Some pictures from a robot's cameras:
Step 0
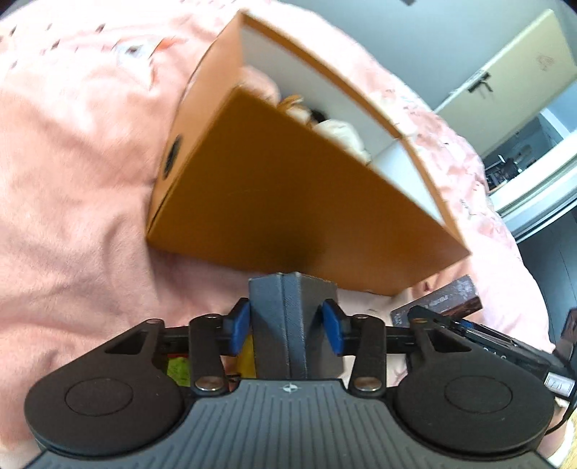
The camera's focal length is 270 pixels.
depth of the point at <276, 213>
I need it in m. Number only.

0.146

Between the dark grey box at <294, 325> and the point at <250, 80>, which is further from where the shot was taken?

point at <250, 80>

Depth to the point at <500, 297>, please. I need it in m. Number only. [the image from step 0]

0.282

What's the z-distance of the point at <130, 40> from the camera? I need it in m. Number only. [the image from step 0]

0.200

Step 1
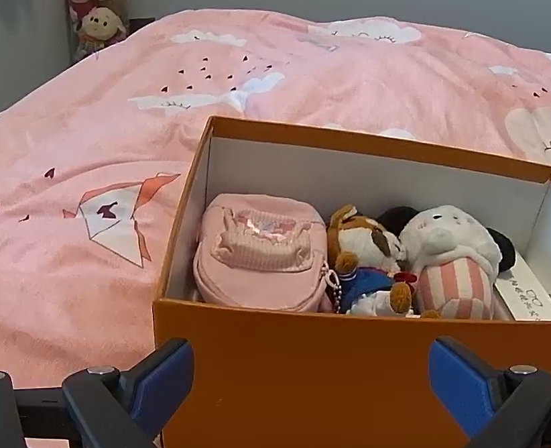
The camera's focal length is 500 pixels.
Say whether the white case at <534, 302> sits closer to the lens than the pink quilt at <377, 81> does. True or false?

True.

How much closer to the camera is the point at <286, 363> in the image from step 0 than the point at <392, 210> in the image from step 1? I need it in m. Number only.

0.266

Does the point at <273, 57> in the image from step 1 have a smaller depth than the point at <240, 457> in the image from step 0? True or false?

False.

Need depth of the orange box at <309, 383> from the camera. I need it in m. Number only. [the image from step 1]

0.195

